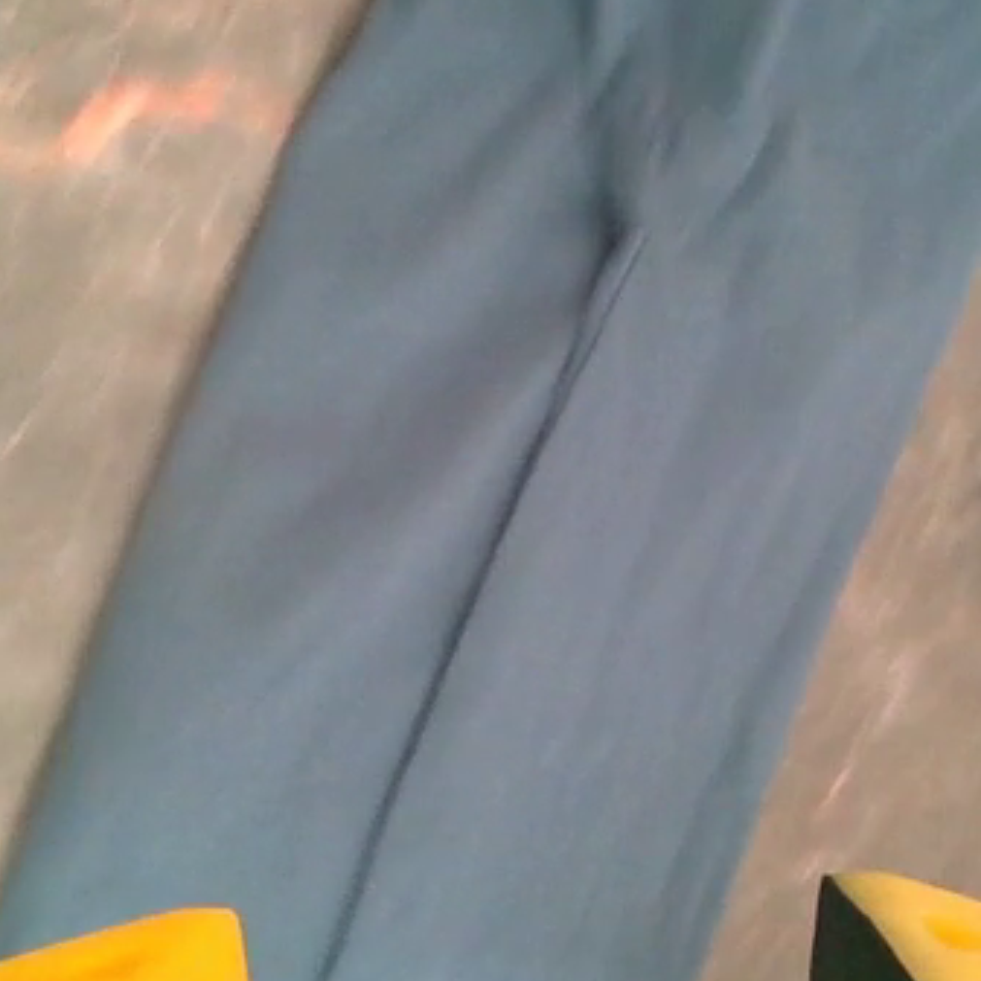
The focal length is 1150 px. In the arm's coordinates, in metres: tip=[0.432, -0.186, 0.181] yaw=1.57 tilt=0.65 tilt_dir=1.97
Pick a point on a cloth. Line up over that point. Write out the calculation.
Cloth: pixel (638, 187)
Going straight down, the gripper lands at: (51, 543)
Offset right in the image: about 0.150 m
Offset up in the image: about 0.072 m
Image right, in the arm's axes = (cos(yaw), sin(yaw)) = (cos(1.57), sin(1.57)) = (0.001, 1.000)
Image up, in the arm's axes = (-sin(yaw), cos(yaw)) = (-1.000, 0.001)
Move = offset right * image right + offset up * image up = 0.150 * (0.001, 1.000) + 0.072 * (-1.000, 0.001) = (-0.072, 0.150) m
Target = tip + move = (0.432, -0.186) + (-0.072, 0.150) = (0.360, -0.036) m
Distance to move = sqrt((-0.072)^2 + 0.150^2) = 0.166 m
Lined up before moving (within 0.02 m)? 0.166 >= 0.02, so no
